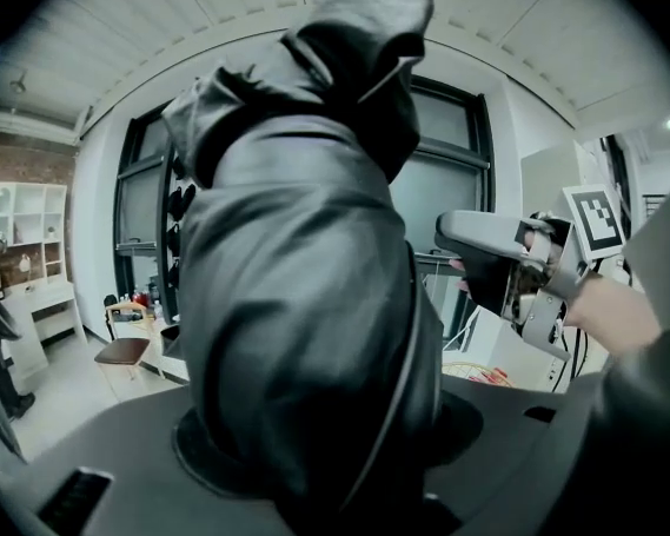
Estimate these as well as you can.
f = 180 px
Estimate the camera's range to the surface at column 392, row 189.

109.8 centimetres from the camera.

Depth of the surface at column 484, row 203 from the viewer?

Approximately 101.7 centimetres.

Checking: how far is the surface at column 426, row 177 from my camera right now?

Depth: 107.6 centimetres.

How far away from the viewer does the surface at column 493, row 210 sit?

I'd say 98.3 centimetres.

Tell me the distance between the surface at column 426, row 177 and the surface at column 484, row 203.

It comes to 46.8 centimetres.

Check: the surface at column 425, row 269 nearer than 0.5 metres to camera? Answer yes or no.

no

